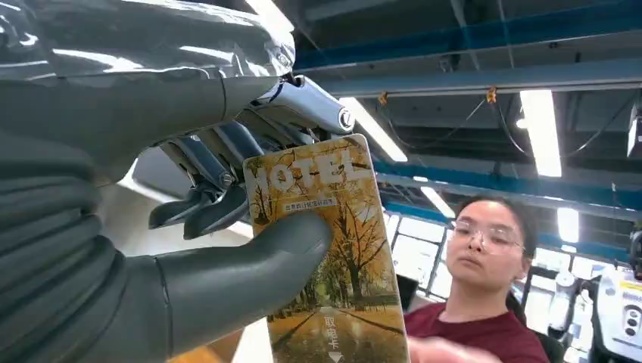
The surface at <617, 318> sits 129.3 cm from the camera.
